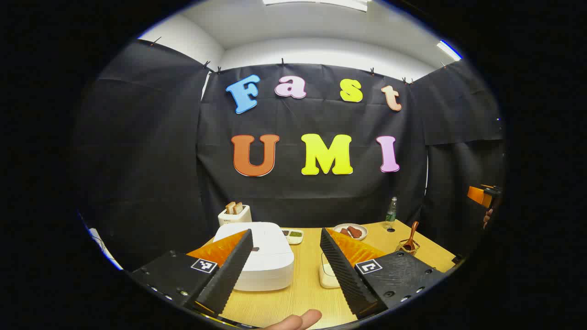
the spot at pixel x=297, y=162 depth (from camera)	92 centimeters.
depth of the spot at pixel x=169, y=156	62 centimeters.
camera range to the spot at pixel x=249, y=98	90 centimeters.
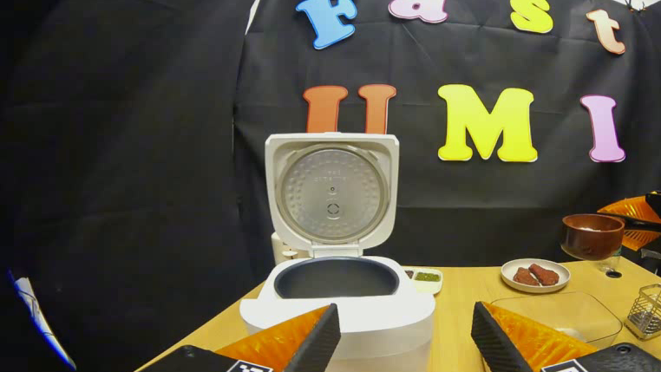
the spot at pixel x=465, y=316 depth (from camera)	45 centimeters.
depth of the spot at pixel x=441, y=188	82 centimeters.
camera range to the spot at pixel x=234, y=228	94 centimeters.
